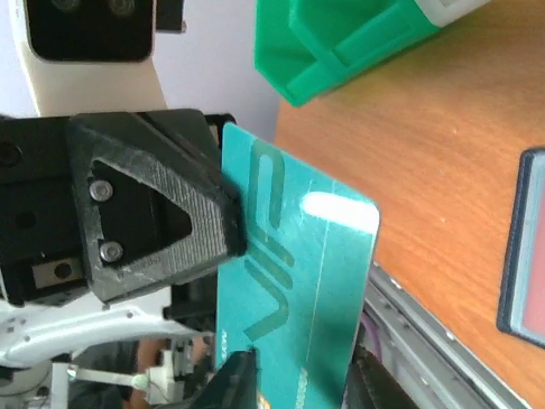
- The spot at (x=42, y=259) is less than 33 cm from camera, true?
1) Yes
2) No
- 1
